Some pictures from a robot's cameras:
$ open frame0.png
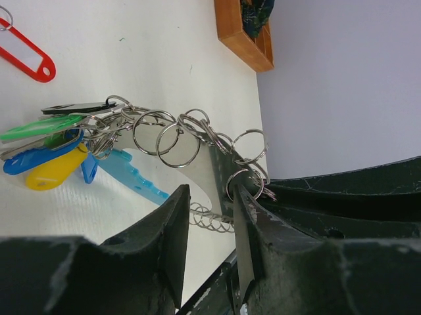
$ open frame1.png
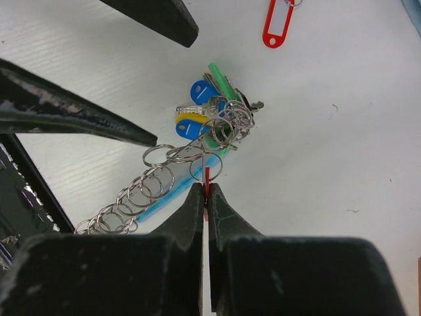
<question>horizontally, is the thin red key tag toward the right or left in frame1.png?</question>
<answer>right</answer>
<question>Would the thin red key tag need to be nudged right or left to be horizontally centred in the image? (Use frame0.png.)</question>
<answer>right</answer>
